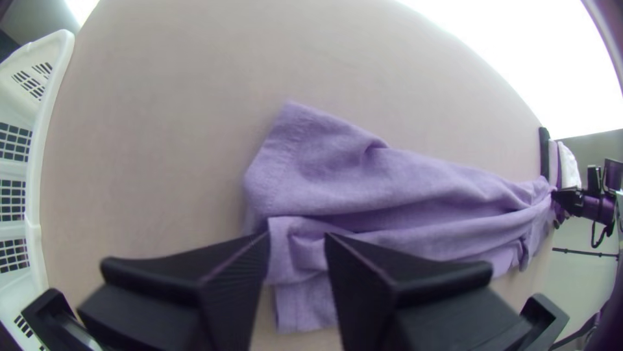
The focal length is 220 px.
Would pixel x=109, y=109 be more than 7.3 cm from the camera in this shot? Return a boolean.
Answer: True
Judge whether the t-shirt at x=389, y=188 lies more than 30 cm away from the camera. Return a boolean.
Answer: False
Pixel x=226, y=68 is how far from the camera in cm? Leave out the unit.
Answer: 15.7
how far away is pixel x=363, y=108 from the camera in this shot
(Unit: cm) Leave out the unit.
Answer: 17.9
Quick one: pixel x=191, y=229 nearer the lens than pixel x=313, y=16? Return a boolean.
Answer: True
For this image, determine the depth of pixel x=389, y=197. (Unit: cm) Leave out the unit.
Answer: 13.5
Say whether pixel x=156, y=126 is located less than 30 cm from the camera that shot this. Return a boolean.
Answer: True
